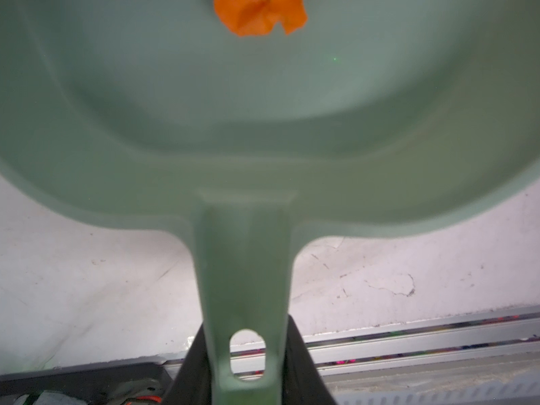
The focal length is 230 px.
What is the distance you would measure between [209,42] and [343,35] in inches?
1.59

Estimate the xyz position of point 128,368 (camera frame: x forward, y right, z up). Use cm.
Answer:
(16.4, -10.7, -11.7)

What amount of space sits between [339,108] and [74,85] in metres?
0.086

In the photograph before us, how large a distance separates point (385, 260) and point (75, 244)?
15.7 cm

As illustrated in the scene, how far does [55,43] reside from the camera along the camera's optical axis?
0.062 metres

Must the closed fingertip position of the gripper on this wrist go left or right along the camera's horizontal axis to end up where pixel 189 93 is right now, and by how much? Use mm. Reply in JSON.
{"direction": "left", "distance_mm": 18}

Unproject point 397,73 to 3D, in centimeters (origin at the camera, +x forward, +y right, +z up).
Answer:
(7.4, 3.9, 3.8)

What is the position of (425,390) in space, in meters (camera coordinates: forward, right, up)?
(0.208, 0.130, -0.149)

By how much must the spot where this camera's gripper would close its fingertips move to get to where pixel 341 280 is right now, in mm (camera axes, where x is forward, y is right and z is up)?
(36, 48, 9)

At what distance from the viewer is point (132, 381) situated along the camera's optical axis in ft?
0.531

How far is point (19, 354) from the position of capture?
0.493 ft

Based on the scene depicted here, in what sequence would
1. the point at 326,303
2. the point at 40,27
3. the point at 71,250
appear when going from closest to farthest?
1. the point at 40,27
2. the point at 71,250
3. the point at 326,303

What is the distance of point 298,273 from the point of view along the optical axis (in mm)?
125

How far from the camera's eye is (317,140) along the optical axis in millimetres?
80

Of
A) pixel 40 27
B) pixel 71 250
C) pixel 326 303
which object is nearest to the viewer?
pixel 40 27

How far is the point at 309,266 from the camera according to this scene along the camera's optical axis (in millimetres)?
123

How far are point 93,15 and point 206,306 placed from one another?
87mm

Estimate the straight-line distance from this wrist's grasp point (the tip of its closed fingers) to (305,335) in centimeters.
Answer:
7.9

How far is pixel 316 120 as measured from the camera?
0.258 feet

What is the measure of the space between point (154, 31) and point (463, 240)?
0.156 meters

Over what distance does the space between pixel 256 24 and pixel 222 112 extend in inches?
1.01

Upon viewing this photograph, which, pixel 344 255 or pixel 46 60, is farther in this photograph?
pixel 344 255

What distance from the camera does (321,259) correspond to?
12.1 centimetres

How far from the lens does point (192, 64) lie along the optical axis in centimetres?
7.0

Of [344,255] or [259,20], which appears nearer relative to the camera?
[259,20]

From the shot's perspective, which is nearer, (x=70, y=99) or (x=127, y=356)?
(x=70, y=99)

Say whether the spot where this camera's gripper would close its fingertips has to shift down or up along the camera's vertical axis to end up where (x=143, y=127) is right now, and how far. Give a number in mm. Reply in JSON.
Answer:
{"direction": "up", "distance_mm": 74}
